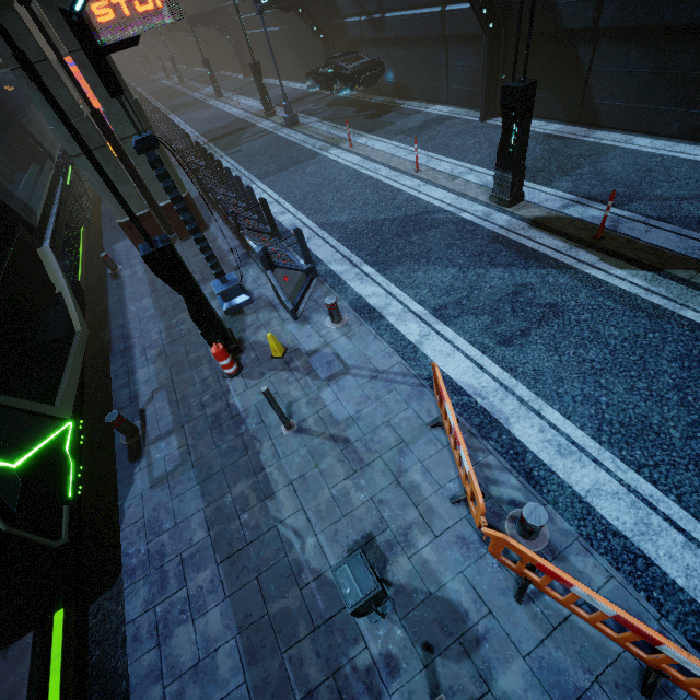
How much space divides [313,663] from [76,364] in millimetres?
6881

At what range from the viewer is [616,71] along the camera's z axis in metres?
9.48

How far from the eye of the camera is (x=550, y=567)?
2965mm

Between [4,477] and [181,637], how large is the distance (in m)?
2.96

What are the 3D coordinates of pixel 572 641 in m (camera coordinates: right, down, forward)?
(2.12, 2.78, 3.34)

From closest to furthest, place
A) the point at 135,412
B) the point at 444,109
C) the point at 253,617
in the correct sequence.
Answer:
the point at 253,617 < the point at 135,412 < the point at 444,109

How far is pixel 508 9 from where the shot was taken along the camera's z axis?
420 inches

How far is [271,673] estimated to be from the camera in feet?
12.0

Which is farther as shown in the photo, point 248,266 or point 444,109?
point 444,109

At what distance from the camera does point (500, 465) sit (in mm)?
4562

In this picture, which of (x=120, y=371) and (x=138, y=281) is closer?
(x=120, y=371)

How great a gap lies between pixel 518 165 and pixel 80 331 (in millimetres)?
10428

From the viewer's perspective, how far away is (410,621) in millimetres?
3689

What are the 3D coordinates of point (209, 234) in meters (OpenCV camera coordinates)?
(-4.50, -3.70, 11.21)

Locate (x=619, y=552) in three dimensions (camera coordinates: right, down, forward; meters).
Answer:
(2.86, 2.15, 3.71)

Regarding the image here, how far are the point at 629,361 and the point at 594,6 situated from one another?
1008 cm

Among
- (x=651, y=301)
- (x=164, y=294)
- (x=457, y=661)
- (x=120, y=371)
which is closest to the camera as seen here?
(x=457, y=661)

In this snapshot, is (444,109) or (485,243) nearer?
(485,243)

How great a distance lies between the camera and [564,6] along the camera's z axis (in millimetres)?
9555

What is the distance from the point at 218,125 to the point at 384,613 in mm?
25998

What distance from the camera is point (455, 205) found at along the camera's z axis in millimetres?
9234

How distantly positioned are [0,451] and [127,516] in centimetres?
181

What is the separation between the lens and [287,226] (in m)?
10.4
